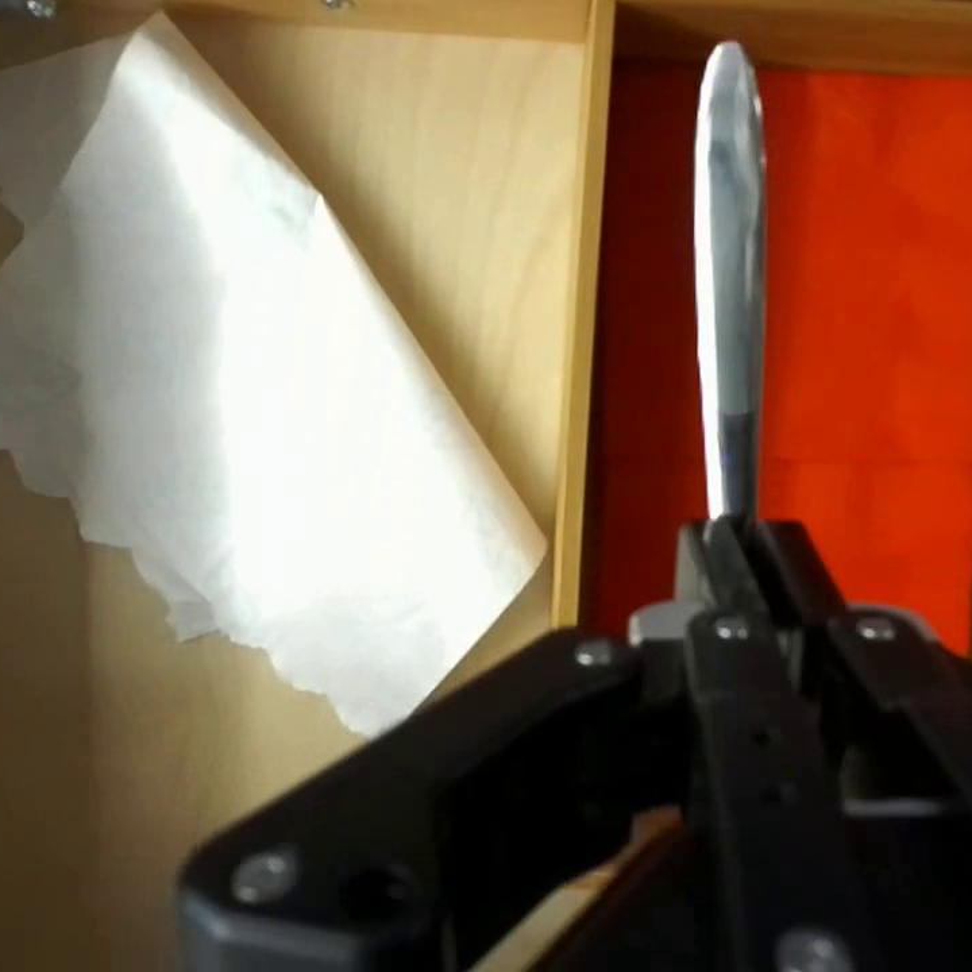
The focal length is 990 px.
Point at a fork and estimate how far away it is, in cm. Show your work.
Location: (729, 255)
Edge pixels: (695, 280), (764, 280)
Span in pixels = 764 - 695 = 69 px
Real span ≈ 1.2 cm
Distance from the camera = focal length * real span / span in pixels = 990 * 1.2 / 69 = 17.2 cm
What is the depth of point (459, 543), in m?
0.328
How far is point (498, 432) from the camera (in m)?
0.338
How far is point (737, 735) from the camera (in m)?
0.098
